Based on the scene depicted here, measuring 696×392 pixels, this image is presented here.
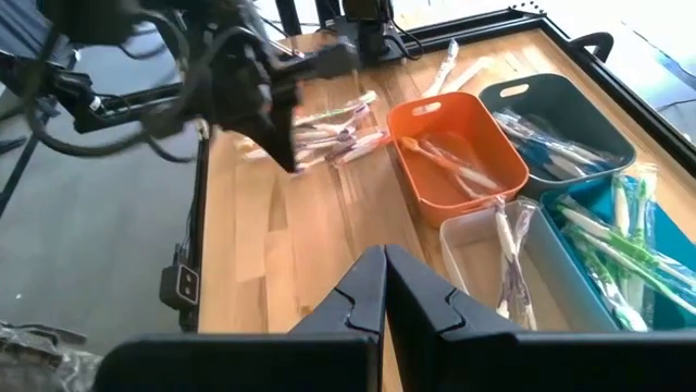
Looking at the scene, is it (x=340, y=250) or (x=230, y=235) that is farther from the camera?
(x=230, y=235)

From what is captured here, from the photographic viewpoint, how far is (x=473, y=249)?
480 mm

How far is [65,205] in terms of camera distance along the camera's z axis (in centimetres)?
181.5

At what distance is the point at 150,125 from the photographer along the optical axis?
290mm

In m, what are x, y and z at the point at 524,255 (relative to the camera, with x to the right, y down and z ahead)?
(0.223, 0.078, 0.462)

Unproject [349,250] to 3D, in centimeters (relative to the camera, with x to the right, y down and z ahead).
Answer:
(-0.7, 7.8, 50.2)

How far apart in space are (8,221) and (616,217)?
8.219ft

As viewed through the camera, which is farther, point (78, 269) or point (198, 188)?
point (78, 269)

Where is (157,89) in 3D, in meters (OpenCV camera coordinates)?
(-0.432, -0.232, 0.765)

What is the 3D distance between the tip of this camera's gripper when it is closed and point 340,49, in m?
0.22

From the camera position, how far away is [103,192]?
6.036ft

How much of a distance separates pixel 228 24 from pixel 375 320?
10.54 inches

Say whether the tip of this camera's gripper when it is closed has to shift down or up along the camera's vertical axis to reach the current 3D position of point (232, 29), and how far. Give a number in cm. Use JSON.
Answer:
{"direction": "up", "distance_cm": 14.1}

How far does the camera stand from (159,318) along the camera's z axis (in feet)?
4.57

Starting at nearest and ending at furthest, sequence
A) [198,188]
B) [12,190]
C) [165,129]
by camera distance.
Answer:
[165,129], [198,188], [12,190]

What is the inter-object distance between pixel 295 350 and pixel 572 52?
83.3 cm

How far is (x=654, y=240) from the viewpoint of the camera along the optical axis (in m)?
0.40

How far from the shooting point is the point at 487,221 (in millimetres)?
453

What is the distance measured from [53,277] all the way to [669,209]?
2109 millimetres

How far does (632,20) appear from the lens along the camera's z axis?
2132mm

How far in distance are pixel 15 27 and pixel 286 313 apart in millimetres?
3055

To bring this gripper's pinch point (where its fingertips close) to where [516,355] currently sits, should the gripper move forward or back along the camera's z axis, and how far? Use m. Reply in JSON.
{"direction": "back", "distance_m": 0.073}

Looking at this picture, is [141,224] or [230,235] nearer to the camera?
[230,235]

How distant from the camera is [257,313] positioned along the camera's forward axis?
0.46m

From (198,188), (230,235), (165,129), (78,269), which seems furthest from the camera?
(78,269)

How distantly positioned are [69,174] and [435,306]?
8.154 feet

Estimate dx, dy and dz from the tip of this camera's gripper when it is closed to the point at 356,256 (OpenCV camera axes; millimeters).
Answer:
(-9, 66, 387)
